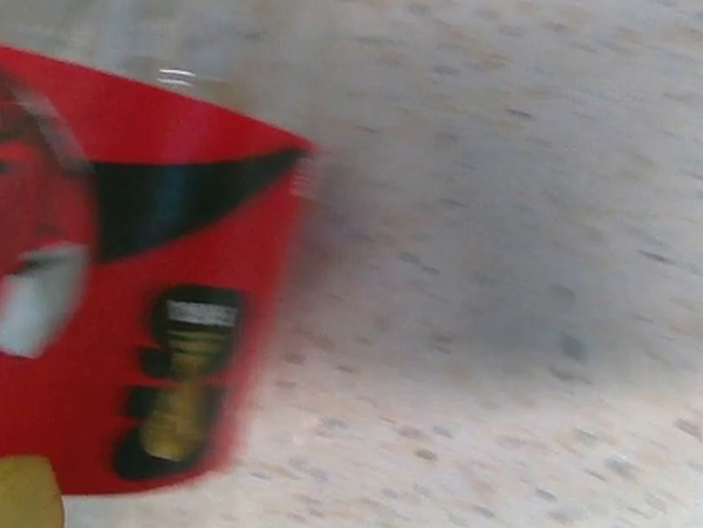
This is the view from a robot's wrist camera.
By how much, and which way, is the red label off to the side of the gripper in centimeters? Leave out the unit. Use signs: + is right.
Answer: -4.4
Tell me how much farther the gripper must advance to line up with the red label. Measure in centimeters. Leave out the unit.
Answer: 2.3
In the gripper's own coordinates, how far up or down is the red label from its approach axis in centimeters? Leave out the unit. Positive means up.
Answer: 3.1
